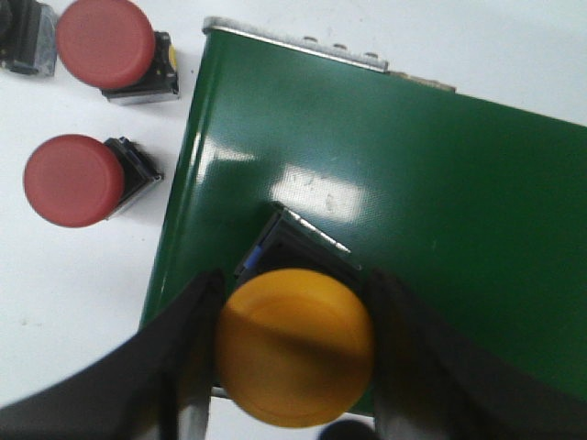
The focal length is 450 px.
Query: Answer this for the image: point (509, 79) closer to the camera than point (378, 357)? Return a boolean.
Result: False
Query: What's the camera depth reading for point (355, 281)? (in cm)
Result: 14.8
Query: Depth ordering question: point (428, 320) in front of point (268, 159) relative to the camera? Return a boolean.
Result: True
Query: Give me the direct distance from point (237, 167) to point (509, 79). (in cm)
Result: 18.3
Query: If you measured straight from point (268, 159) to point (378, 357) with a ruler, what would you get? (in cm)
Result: 10.3
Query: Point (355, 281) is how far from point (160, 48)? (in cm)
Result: 14.3
